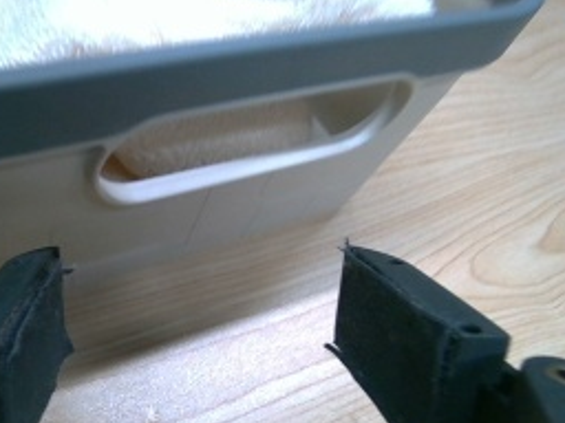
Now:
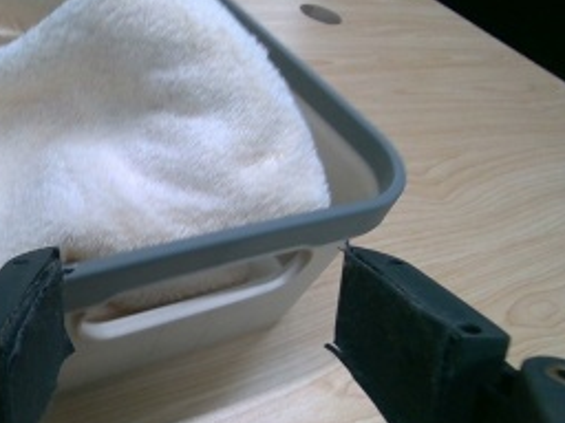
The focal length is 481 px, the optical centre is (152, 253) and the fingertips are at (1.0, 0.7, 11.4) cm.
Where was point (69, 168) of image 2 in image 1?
out of view
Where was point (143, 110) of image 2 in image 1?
out of view
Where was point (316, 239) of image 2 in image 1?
[419, 64]
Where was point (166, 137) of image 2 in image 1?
out of view
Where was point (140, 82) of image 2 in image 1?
out of view
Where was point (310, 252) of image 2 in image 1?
[408, 86]
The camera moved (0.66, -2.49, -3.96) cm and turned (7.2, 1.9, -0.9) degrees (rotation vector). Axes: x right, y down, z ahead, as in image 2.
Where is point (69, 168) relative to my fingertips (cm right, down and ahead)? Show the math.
Same point in image 1: out of view, so can't triangulate
Estimated depth ≈ 16.0 cm
Right of the camera = (x − centre x) × depth ÷ focal length = (69 − 152) × 16.0 ÷ 481 = -2.8 cm
Down from the camera = (y − centre y) × depth ÷ focal length = (168 − 253) × 16.0 ÷ 481 = -2.8 cm
From the fingertips = (right, down, depth) − fingertips = (-2.8, -2.8, 16.0) − (1.0, 0.7, 11.4) = (-3.8, -3.5, 4.6) cm
Between the fingers? no
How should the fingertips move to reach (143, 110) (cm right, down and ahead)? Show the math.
Same point in image 1: out of view, so can't triangulate
Estimated depth ≈ 17.6 cm
Right of the camera = (x − centre x) × depth ÷ focal length = (143 − 152) × 17.6 ÷ 481 = -0.3 cm
Down from the camera = (y − centre y) × depth ÷ focal length = (110 − 253) × 17.6 ÷ 481 = -5.2 cm
From the fingertips = (right, down, depth) − fingertips = (-0.3, -5.2, 17.6) − (1.0, 0.7, 11.4) = (-1.3, -5.9, 6.2) cm
Between the fingers? no
